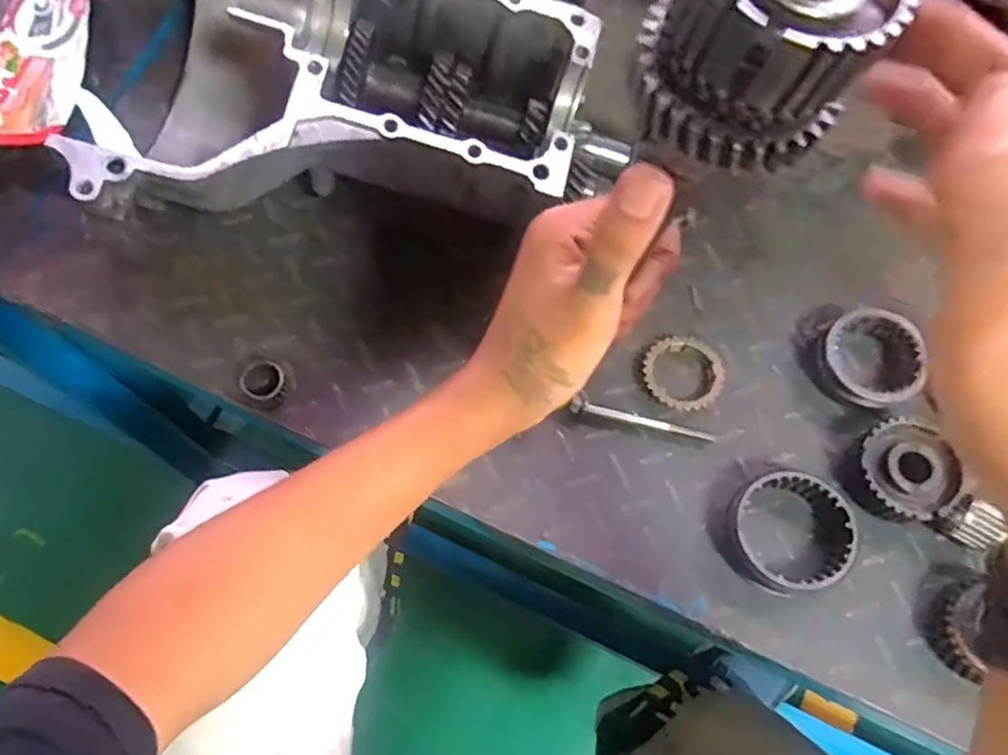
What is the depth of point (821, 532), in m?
0.429
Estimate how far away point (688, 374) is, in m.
0.474
